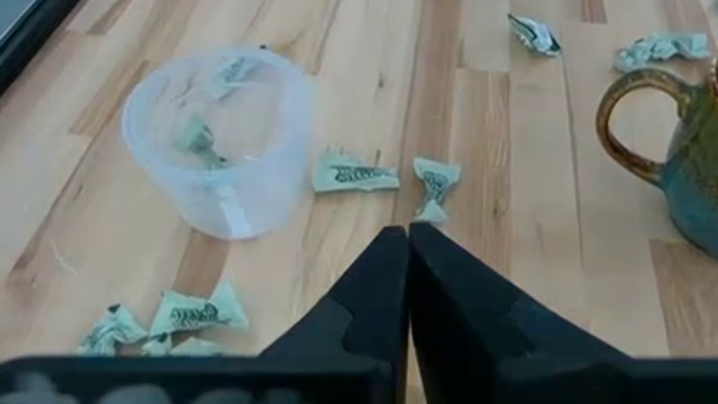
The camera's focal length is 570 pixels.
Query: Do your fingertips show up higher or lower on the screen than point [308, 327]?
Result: Higher
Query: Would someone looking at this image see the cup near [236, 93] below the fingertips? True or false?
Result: False
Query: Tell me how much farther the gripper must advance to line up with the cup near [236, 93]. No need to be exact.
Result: 27 cm
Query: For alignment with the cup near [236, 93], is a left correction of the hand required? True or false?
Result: True
